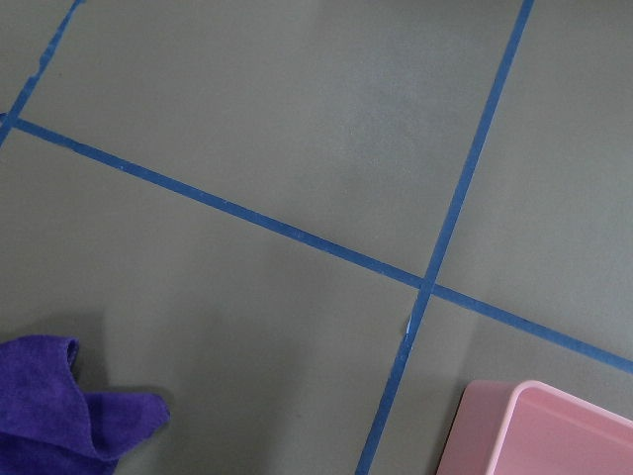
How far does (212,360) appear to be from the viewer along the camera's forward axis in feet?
1.250

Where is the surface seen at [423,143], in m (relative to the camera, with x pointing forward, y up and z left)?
(0.423, 0.085, -0.098)

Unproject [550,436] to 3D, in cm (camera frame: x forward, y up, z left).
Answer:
(37.4, -16.5, -19.1)

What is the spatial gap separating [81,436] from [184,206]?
0.647 feet

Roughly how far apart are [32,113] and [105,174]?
0.301 feet

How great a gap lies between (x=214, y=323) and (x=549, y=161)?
336 mm

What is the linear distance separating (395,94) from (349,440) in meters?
0.309

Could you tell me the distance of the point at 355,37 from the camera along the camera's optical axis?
1.444 feet

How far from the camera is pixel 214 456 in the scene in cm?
36.7

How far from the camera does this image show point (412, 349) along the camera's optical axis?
38.8 centimetres

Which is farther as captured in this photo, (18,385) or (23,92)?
(23,92)

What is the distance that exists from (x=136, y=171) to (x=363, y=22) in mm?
257

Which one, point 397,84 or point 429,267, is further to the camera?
point 397,84

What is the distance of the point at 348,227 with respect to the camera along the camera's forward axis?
40.6 cm

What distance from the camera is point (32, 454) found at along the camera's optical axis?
35.0 centimetres

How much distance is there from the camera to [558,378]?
38.6 cm

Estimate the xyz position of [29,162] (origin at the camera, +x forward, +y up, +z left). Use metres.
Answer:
(0.406, 0.065, 0.257)

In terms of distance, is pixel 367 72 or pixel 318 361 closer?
pixel 318 361

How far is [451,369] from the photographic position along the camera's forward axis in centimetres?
38.5

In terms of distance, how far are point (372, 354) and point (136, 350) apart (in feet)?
0.645

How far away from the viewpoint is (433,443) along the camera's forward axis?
37.3cm
